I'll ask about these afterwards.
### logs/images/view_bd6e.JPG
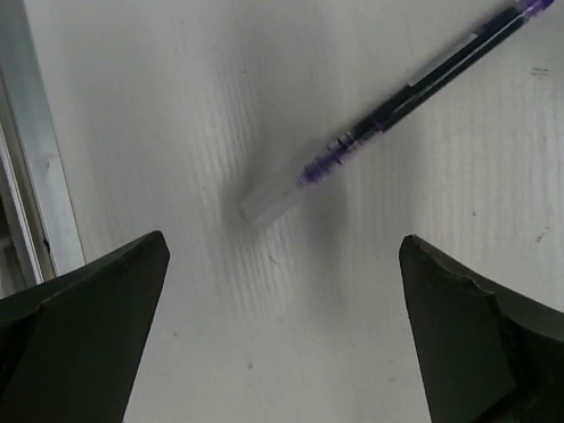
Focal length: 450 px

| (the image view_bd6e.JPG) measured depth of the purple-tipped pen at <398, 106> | 7 inches |
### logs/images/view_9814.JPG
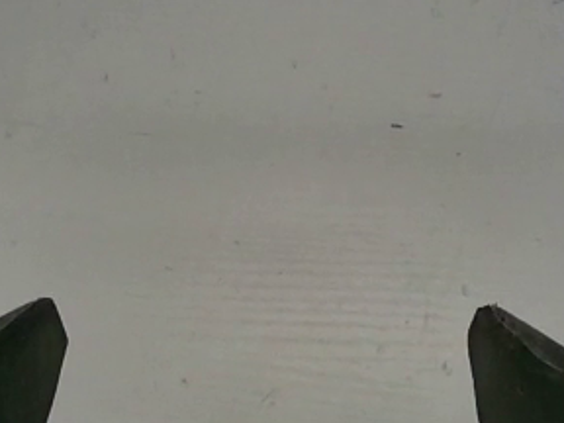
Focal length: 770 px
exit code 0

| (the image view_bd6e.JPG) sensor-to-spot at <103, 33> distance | 7 inches |
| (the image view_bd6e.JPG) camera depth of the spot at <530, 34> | 6 inches |
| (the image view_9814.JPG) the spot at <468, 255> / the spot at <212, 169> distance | 4 inches |
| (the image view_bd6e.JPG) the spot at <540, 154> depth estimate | 7 inches |
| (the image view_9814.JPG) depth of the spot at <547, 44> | 13 inches |
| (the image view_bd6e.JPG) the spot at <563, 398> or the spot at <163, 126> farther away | the spot at <163, 126> |
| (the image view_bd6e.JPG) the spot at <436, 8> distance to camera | 6 inches |
